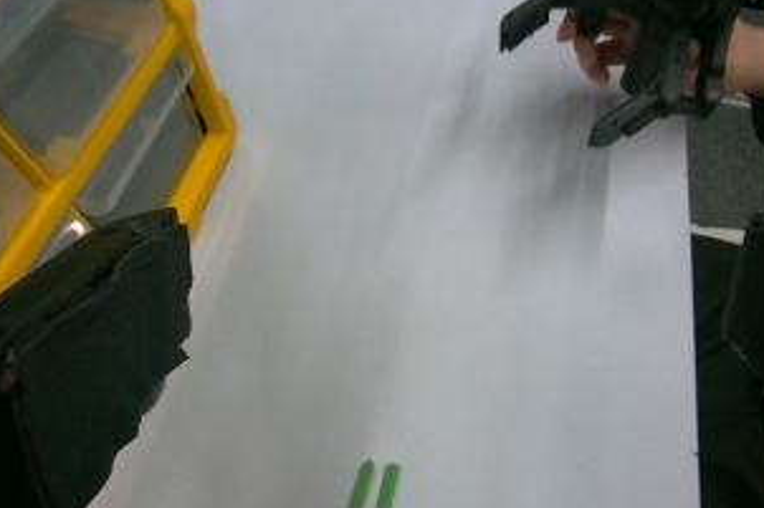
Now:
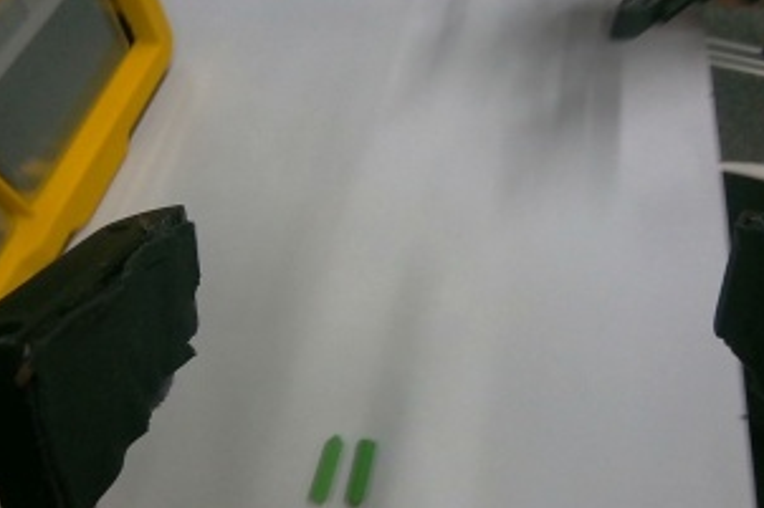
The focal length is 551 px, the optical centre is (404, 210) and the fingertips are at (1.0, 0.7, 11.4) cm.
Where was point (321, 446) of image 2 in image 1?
[357, 468]
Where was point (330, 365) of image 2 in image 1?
[363, 403]
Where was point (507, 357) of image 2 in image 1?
[506, 400]
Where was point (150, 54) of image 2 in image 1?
[220, 142]
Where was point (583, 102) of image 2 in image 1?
[575, 181]
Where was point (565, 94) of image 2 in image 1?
[560, 174]
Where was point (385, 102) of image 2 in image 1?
[410, 178]
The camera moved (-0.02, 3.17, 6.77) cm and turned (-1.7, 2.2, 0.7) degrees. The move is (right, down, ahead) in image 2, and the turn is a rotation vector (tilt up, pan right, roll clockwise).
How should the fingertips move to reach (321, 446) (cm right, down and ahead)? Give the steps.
Same point in image 1: (357, 468)
Lens distortion: small
Corrected for the turn = (357, 468) rotated by (1.7, -2.2, -0.7) degrees = (339, 450)
Disparity in x = 339 − 321 = 18 px
Pixels from centre = 339 − 404 = -65 px
Depth = (focal length × move right − pixels from centre × move ahead) / disparity = (551 × (-0.02) − (-65) × 6.77) / 18 = (-11.02 − (-440.05)) / 18 = 429.03 / 18 = 23.8 cm
Right of the camera = (x − centre x) × depth / focal length = (321 − 404) × 23.8 / 551 = -3.6 cm
Down from the camera = (y − centre y) × depth / focal length = (446 − 210) × 23.8 / 551 = 10.2 cm
From the fingertips = (right, down, depth) − fingertips = (-3.6, 10.2, 23.8) − (1.0, 0.7, 11.4) = (-4.6, 9.5, 12.4) cm
Between the fingers? no
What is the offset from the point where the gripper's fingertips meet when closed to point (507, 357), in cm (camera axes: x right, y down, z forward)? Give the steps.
Same point in image 1: (506, 400)
Lens distortion: small
Corrected for the turn = (506, 400) rotated by (1.7, -2.2, -0.7) degrees = (486, 380)
Disparity in y = 380 − 357 = 23 px
Pixels from centre = 380 − 210 = 170 px
Depth = (focal length × move down − pixels from centre × move ahead) / disparity = (551 × 3.17 − 170 × 6.77) / 23 = (1746.67 − 1150.9) / 23 = 595.77 / 23 = 25.9 cm
Right of the camera = (x − centre x) × depth / focal length = (507 − 404) × 25.9 / 551 = 4.8 cm
Down from the camera = (y − centre y) × depth / focal length = (357 − 210) × 25.9 / 551 = 6.9 cm
From the fingertips = (right, down, depth) − fingertips = (4.8, 6.9, 25.9) − (1.0, 0.7, 11.4) = (3.8, 6.2, 14.5) cm
Between the fingers? no
